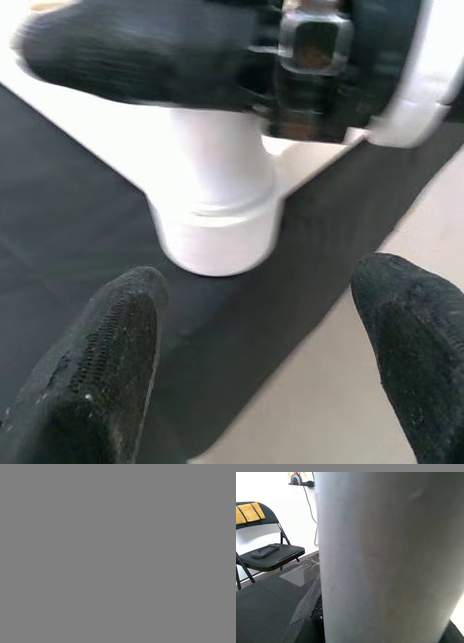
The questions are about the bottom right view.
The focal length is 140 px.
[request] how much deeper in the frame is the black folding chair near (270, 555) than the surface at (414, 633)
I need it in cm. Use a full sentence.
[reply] The additional distance from the camera to the black folding chair near (270, 555), beyond the surface at (414, 633), is 92.8cm.
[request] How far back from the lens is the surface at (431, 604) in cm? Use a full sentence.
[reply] The surface at (431, 604) lies at roughly 5.2cm from the camera.
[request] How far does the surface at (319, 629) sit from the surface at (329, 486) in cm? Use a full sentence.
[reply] The direct distance between the surface at (329, 486) and the surface at (319, 629) works out to 5.7cm.
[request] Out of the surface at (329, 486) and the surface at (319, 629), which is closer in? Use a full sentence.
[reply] Measured from the camera, the closer of the surface at (329, 486) and the surface at (319, 629) is the surface at (329, 486).
